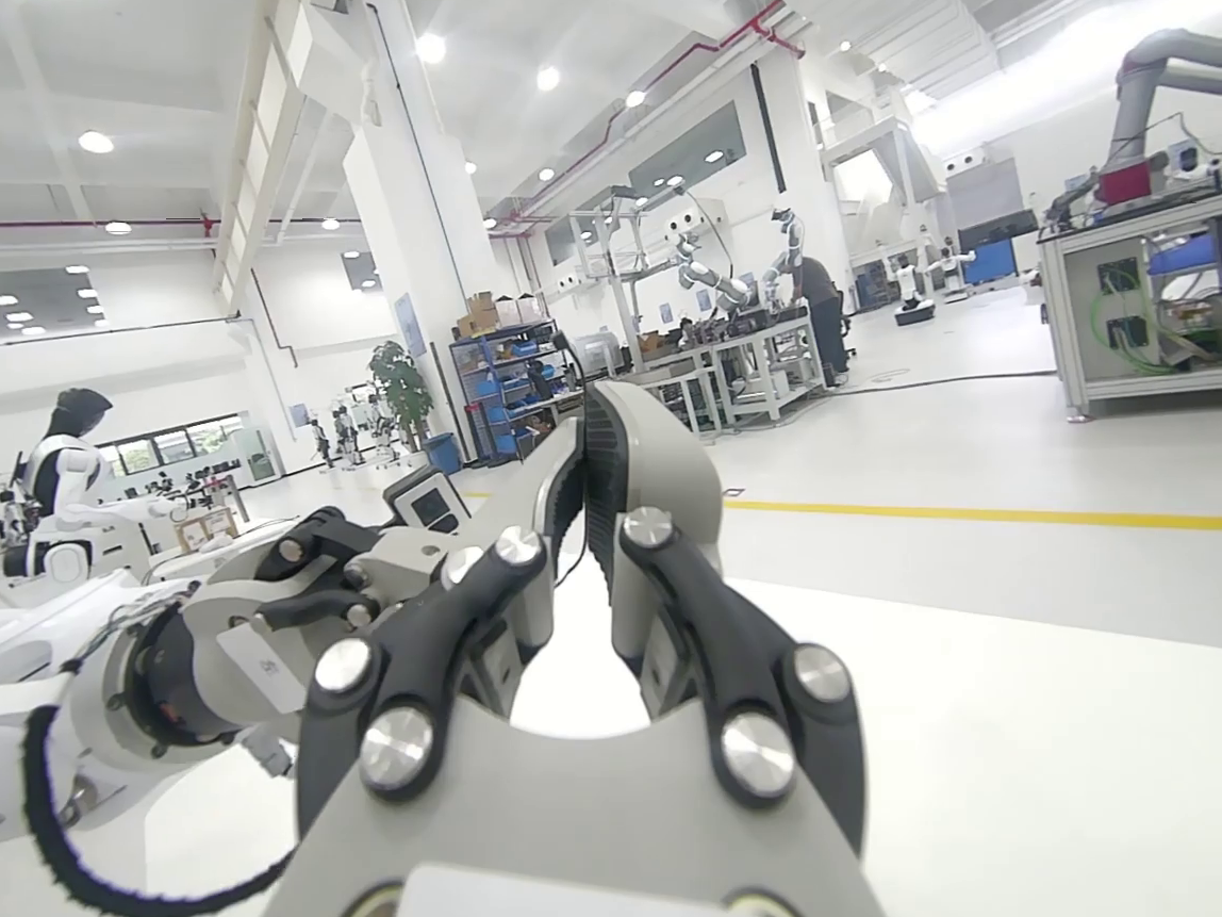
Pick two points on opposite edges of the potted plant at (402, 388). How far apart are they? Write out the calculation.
Actual size ≈ 103.0 cm
Endpoints: (379, 345), (426, 431)
Size in the image = √((426 − 379)² + (431 − 345)²) = 98 px
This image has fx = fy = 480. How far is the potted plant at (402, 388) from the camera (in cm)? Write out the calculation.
Depth = focal length × actual size / size in the image = 480 × 103.0 / 98 = 504.5 cm
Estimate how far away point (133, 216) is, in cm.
638.0
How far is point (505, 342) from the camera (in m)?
4.787
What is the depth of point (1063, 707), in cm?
33.3
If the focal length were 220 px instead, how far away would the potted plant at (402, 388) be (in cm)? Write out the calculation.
Depth = focal length × actual size / size in the image = 220 × 103.0 / 98 = 231.2 cm
